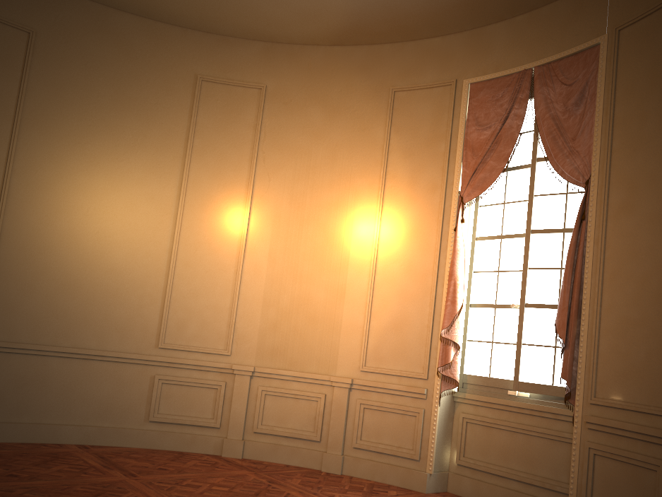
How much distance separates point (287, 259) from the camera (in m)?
6.34

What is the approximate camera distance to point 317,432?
5913mm

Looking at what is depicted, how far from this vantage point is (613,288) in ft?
14.1

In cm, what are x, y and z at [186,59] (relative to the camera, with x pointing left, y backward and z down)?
(149, -666, -195)

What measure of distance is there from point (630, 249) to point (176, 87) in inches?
183

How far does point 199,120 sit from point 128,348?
7.91 feet

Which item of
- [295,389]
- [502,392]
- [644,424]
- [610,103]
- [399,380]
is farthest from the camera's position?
[295,389]

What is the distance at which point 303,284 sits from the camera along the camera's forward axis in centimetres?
626

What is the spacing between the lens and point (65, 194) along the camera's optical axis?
6136mm

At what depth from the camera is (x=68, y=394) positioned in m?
5.97

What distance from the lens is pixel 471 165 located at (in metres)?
5.64

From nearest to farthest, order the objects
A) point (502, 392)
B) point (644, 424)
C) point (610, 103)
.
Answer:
point (644, 424) < point (610, 103) < point (502, 392)

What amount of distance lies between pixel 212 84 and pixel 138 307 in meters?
2.41

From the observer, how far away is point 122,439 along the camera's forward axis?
602cm

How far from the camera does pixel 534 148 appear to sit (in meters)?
5.30

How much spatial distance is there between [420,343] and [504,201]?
4.88 feet

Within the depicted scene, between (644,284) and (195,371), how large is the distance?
164 inches

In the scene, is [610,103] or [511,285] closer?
[610,103]

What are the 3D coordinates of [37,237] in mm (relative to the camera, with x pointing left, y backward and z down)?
(2731, -5988, -100)

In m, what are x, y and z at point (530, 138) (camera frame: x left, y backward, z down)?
(-1.77, -5.51, -0.97)

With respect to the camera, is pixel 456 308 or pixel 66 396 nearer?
pixel 456 308

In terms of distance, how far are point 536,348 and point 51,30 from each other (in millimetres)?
5326
